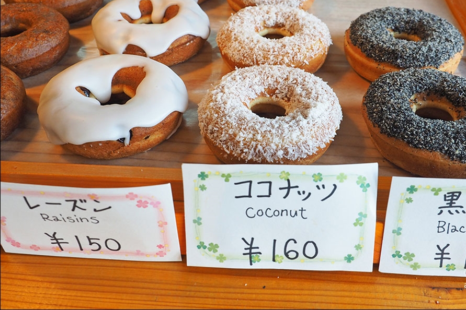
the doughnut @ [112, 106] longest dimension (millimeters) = 83
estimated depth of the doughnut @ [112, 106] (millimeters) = 372
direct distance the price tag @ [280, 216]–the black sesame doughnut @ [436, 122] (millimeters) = 97
